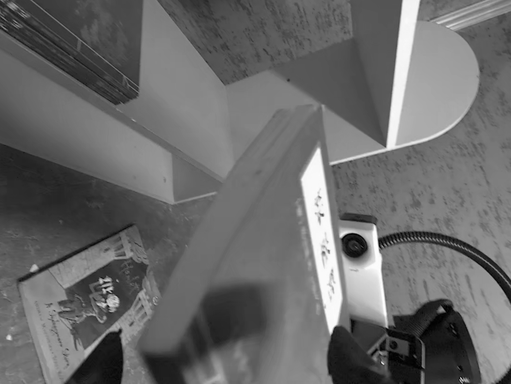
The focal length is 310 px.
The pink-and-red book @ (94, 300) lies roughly 36.3 cm from the fingertips.
